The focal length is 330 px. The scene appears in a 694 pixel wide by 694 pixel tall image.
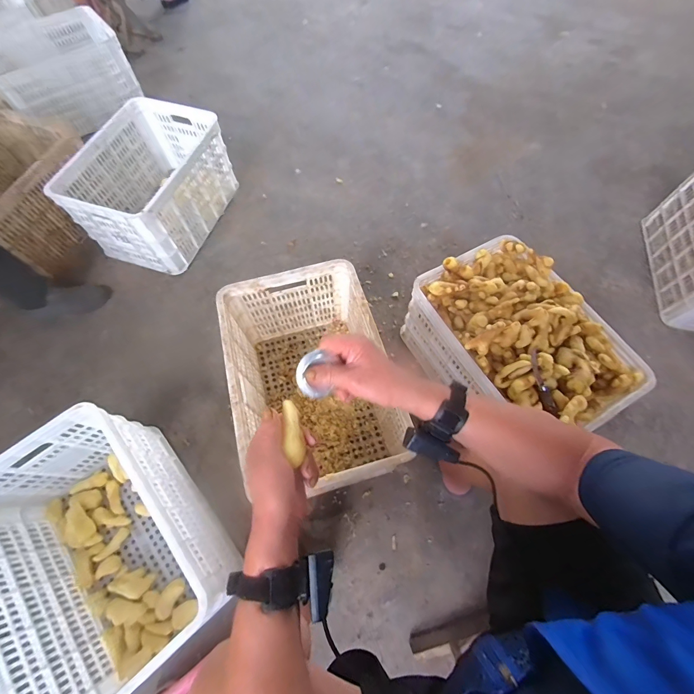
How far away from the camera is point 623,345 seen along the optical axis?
30.74 inches

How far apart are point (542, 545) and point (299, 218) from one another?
1206 mm

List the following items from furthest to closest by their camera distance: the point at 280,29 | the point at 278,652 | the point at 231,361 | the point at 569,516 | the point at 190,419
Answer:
the point at 280,29, the point at 190,419, the point at 231,361, the point at 569,516, the point at 278,652

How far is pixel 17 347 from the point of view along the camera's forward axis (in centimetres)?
101.6

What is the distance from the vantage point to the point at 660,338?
1.077m

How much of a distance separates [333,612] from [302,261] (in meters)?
1.012

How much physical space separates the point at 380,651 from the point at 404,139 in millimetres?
1764

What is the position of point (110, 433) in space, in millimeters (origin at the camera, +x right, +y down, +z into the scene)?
(-490, 180, 691)

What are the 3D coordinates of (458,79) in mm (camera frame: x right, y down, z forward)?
(515, -1235, 1537)

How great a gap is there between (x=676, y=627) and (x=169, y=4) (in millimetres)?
2808

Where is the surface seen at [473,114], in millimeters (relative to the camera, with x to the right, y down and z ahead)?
(603, -1109, 1587)

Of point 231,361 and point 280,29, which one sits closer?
point 231,361

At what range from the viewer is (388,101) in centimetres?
148.3

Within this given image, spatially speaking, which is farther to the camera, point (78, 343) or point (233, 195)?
point (233, 195)

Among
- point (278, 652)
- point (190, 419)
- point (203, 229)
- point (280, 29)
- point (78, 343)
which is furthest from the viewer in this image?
point (280, 29)

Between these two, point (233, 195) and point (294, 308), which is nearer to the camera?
point (294, 308)

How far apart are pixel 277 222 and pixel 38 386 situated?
3.023 feet

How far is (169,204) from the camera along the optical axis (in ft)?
3.377

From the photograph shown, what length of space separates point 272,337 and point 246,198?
0.622 m

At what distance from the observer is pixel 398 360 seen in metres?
1.070

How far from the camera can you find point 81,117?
133.0 centimetres

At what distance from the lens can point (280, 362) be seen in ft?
3.370

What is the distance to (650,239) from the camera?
1.269m
